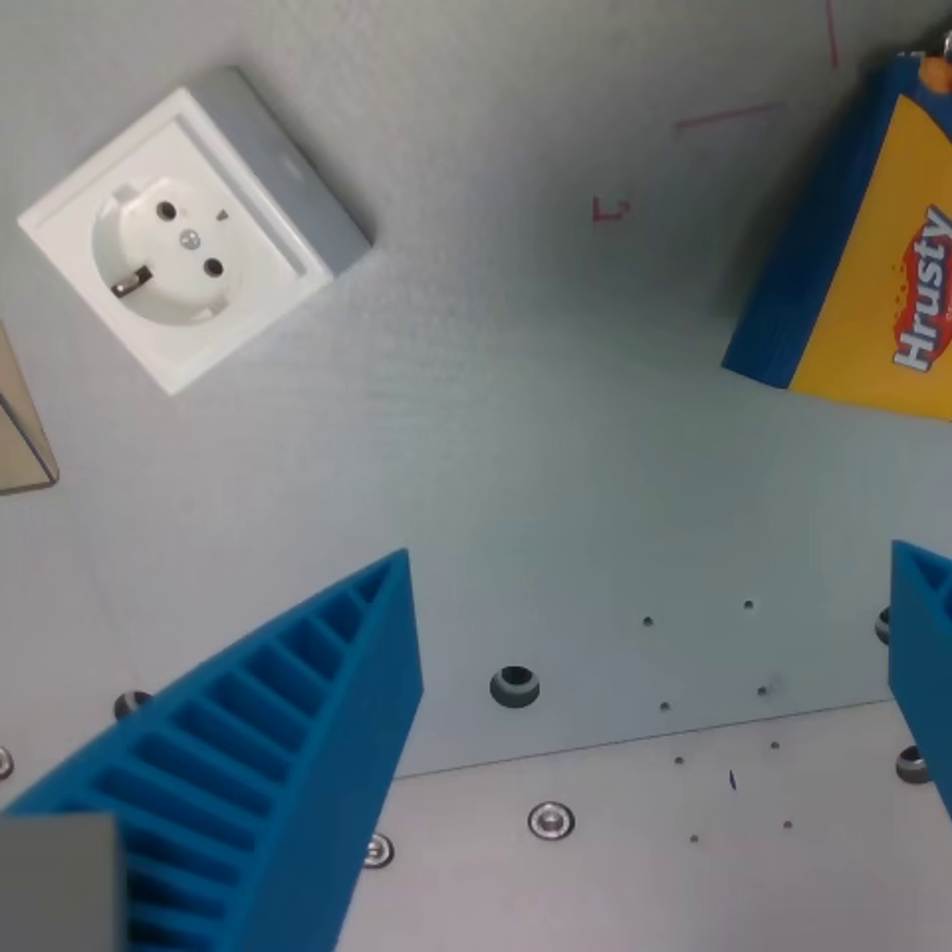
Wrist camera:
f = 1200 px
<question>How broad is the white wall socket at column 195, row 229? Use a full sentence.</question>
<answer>The span of the white wall socket at column 195, row 229 from edge to edge is 7.3 centimetres.</answer>
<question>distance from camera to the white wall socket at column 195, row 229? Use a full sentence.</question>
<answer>Relative to the camera, the white wall socket at column 195, row 229 sits at a depth of 33.9 centimetres.</answer>
